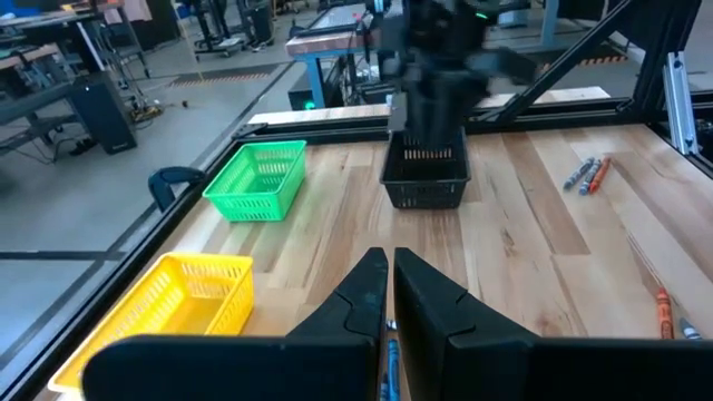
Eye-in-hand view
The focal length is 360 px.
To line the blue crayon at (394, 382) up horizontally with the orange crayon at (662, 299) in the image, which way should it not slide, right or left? left
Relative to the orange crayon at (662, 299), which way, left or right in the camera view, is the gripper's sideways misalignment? left
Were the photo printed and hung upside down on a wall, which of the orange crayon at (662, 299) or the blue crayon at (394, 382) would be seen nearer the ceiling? the blue crayon
